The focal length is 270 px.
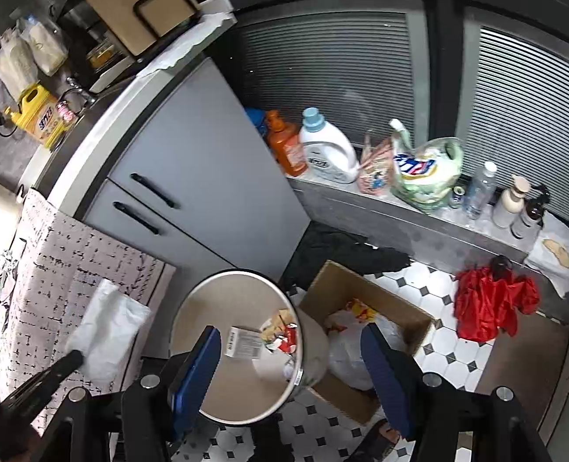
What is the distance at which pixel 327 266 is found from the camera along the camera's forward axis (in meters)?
0.623

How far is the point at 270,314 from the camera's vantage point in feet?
1.824

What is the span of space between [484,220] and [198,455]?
4.656ft

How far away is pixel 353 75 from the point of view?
0.534 metres

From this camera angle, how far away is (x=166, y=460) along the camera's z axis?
1.66 inches

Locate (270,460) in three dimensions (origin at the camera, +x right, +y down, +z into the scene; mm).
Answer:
(-52, 782, 676)

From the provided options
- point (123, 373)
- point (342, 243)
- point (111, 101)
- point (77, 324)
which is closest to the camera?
point (77, 324)

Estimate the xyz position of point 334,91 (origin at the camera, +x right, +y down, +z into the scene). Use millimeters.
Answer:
(121, -355, 607)

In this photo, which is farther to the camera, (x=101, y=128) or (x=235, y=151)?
(x=235, y=151)

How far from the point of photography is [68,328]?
0.351 metres

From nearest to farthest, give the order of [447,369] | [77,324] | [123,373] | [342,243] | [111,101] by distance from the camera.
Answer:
[77,324] < [123,373] < [111,101] < [447,369] < [342,243]

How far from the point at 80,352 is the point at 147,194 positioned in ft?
1.119

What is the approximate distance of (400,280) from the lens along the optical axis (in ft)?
3.144

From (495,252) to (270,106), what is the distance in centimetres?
79.6

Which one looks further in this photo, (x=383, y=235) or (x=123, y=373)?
(x=383, y=235)

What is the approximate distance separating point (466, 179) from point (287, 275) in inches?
29.21

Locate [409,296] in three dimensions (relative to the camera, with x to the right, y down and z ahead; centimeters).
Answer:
(47.4, 23.8, 91.8)

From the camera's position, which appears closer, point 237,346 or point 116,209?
point 116,209

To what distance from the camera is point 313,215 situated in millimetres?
1079

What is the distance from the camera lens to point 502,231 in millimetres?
552

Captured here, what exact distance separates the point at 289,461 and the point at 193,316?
79.0cm

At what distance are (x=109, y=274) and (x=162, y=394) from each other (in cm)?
45.5

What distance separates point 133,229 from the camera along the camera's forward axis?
0.465m
